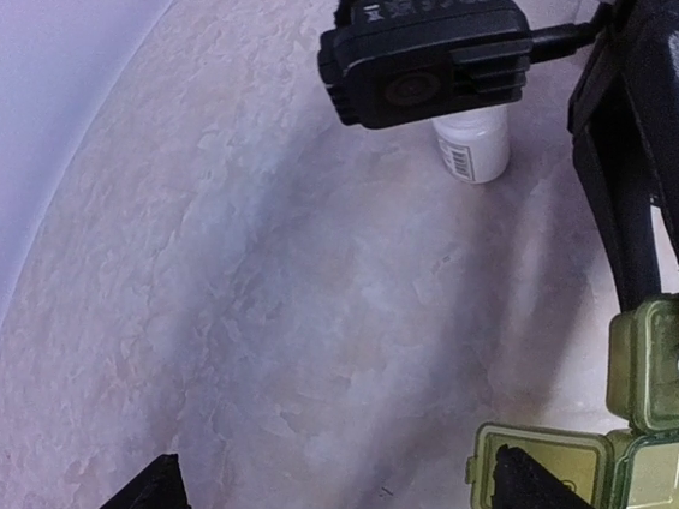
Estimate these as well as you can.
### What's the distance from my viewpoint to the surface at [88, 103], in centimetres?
41.0 cm

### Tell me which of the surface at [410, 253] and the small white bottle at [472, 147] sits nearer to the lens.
the small white bottle at [472, 147]

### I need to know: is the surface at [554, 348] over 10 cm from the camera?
yes

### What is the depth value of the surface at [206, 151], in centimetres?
28.4 cm

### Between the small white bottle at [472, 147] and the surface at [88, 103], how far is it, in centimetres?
43.9 cm

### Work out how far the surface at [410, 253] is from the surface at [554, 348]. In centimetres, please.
8.0 cm

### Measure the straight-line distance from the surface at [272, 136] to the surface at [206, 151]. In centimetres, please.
5.5 cm

